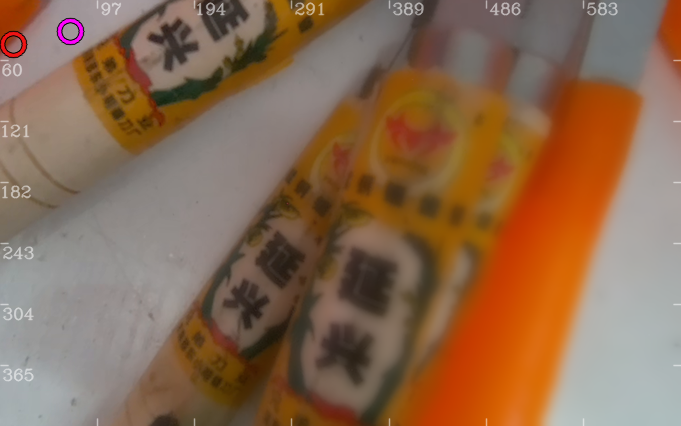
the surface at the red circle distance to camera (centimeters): 9.8
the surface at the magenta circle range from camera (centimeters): 9.9
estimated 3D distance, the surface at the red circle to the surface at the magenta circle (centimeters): 1.5
